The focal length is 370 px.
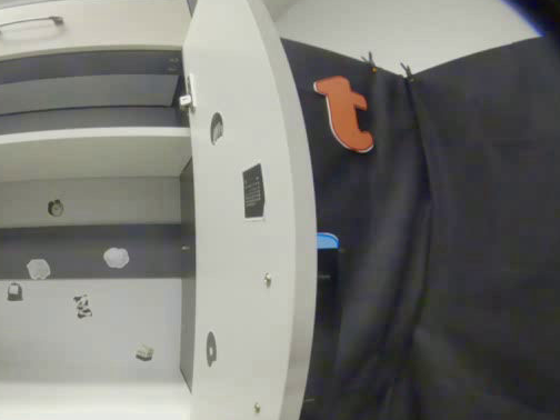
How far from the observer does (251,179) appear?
27.2 centimetres

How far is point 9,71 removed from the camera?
0.424 metres

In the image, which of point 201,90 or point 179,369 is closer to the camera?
point 201,90

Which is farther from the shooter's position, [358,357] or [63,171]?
[358,357]

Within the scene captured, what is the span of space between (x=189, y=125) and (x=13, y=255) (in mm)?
463

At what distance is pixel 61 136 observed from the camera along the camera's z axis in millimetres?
410

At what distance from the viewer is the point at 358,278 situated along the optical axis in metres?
1.021

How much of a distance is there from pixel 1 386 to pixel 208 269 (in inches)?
18.14

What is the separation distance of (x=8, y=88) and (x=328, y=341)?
103.9 centimetres

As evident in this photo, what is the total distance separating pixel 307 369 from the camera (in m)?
0.200

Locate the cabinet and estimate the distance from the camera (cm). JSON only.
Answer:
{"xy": [55, 268], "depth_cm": 59.3}

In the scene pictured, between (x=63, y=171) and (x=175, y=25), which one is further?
(x=63, y=171)

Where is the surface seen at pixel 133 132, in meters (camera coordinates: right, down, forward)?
(-0.187, -0.126, 0.453)

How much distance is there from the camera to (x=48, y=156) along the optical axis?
0.466m

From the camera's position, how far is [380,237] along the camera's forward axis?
1.065 meters

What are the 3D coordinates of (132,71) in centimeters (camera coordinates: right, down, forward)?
(-21.8, -28.2, 54.4)

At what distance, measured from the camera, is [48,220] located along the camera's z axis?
0.603 m

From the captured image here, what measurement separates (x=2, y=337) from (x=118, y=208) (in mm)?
406
